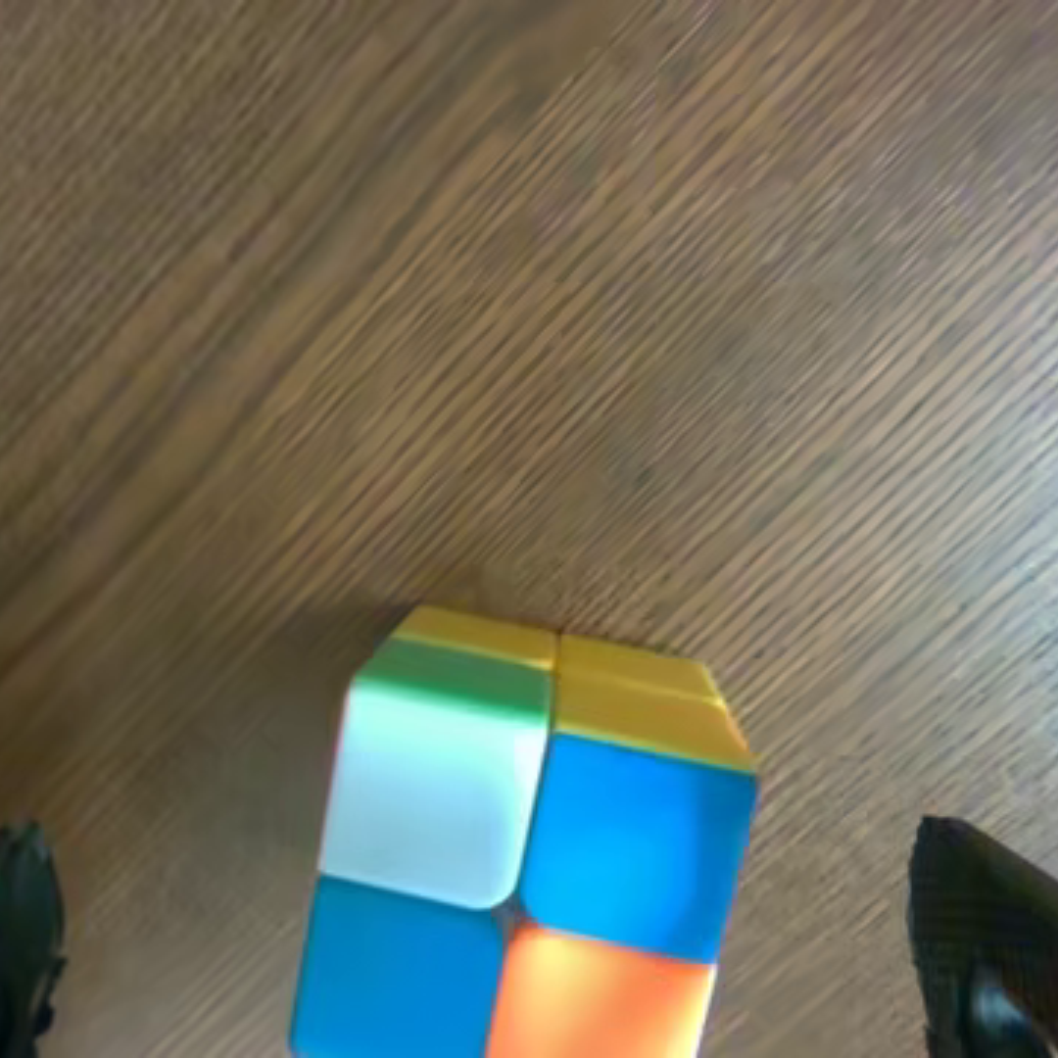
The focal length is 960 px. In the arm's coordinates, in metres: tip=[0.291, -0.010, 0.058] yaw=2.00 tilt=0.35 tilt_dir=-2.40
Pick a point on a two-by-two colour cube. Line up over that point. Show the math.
Two-by-two colour cube: at (530, 868)
Spot straight below the gripper: (474, 808)
Error right in the picture ≈ 0.007 m
Error up in the picture ≈ -0.007 m
Picture right, in the arm's axes = (cos(yaw), sin(yaw)) = (cos(2.00), sin(2.00)) = (-0.416, 0.909)
Picture up, in the arm's axes = (-sin(yaw), cos(yaw)) = (-0.909, -0.416)
Move = error right × picture right + error up × picture up = 0.007 × (-0.416, 0.909) + (-0.007) × (-0.909, -0.416) = (0.003, 0.009) m
Goal = tip + move = (0.291, -0.010) + (0.003, 0.009) = (0.294, -0.001) m
Length of the move = √(0.003² + 0.009²) = 0.009 m
Lined up already (within 0.02 m)? 0.009 < 0.02, so yes
